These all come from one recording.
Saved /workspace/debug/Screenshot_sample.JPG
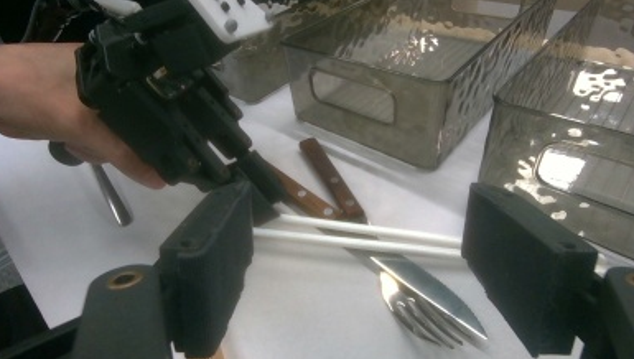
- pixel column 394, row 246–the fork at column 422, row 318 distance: 4.7 centimetres.
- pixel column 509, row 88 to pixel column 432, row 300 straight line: 13.6 centimetres.
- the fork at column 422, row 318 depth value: 18.4 centimetres.
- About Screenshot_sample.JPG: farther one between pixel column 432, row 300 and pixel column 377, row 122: Pixel column 377, row 122.
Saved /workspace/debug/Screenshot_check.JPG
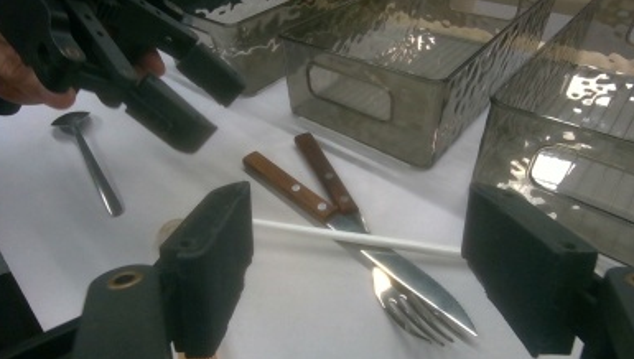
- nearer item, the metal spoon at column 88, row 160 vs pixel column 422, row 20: The metal spoon at column 88, row 160.
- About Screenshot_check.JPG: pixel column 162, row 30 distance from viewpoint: 22.0 centimetres.
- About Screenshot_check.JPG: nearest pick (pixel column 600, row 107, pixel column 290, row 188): Pixel column 290, row 188.
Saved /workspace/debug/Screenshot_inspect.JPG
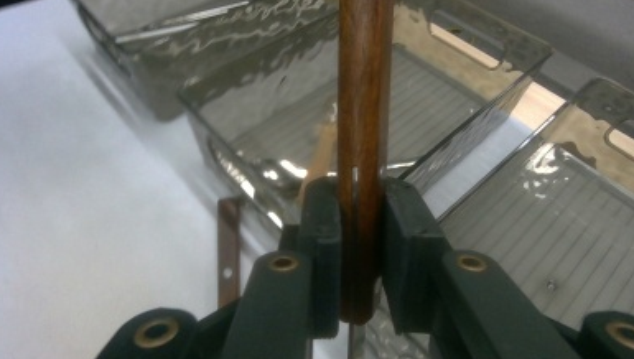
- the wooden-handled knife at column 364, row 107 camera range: 8.1 centimetres.
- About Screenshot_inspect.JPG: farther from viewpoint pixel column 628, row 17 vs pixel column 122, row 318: Pixel column 628, row 17.
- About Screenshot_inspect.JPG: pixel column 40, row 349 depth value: 22.1 centimetres.
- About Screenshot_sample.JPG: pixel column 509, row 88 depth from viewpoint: 21.7 centimetres.
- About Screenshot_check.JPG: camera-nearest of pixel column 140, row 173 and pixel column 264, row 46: Pixel column 140, row 173.
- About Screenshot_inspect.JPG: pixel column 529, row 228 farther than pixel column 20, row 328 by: 5.2 centimetres.
